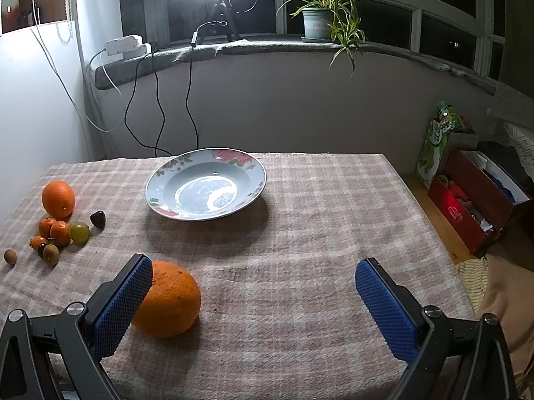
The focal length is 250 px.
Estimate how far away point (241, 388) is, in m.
0.156
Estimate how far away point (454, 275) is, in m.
0.210
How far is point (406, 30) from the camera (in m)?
1.097
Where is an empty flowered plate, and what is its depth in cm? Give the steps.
Position in the image: (255, 175)
Opposite edges: (145, 193), (266, 175)
Span in pixels = sqrt((266 - 145)^2 + (193 - 175)^2) = 122 px
Physical span ≈ 18.0 cm
Distance from the camera = focal length * physical span / span in pixels = 250 * 18.0 / 122 = 36.9 cm
